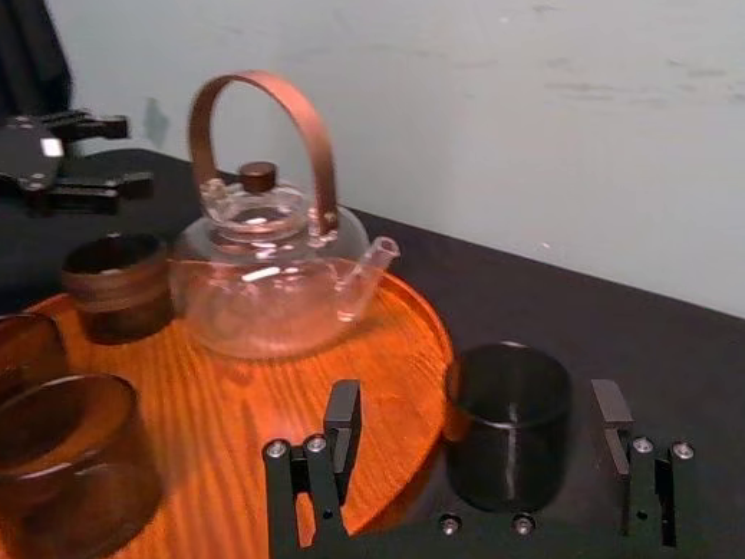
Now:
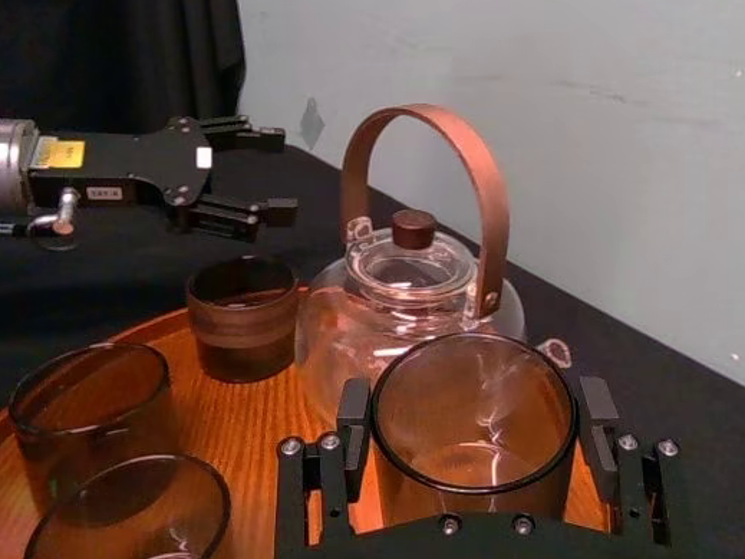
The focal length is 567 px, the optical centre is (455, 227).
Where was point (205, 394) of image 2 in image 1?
[96, 358]
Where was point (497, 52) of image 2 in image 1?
[317, 28]
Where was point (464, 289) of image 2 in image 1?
[307, 215]
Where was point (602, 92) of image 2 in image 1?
[409, 50]
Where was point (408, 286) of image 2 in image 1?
[262, 221]
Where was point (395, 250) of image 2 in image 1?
[247, 199]
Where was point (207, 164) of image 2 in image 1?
[56, 153]
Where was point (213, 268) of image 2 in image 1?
[80, 248]
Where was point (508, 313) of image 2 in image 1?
[353, 235]
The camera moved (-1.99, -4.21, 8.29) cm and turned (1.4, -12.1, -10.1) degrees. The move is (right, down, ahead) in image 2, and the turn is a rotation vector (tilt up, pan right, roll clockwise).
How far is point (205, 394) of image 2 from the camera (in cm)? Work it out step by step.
In image 1: (96, 358)
Lens distortion: small
With the camera's turn undone = (96, 358) rotated by (-1.4, 12.1, 10.1) degrees = (228, 309)
Shift in y = 309 - 394 = -85 px
Pixels from centre = 309 - 227 = 82 px
Depth = (focal length * move down - pixels from centre * move ahead) / shift = (567 * (-4.21) - 82 * 8.29) / (-85) = (-2387.07 - 679.78) / (-85) = -3066.85 / (-85) = 36.1 cm
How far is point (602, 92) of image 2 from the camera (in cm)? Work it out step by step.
In image 1: (409, 50)
Lens distortion: small
With the camera's turn undone = (409, 50) rotated by (-1.4, 12.1, 10.1) degrees = (559, 68)
Shift in x = 559 - 602 = -43 px
Pixels from centre = 559 - 455 = 104 px
Depth = (focal length * move right - pixels from centre * move ahead) / shift = (567 * (-1.99) - 104 * 8.29) / (-43) = (-1128.33 - 862.16) / (-43) = -1990.49 / (-43) = 46.3 cm
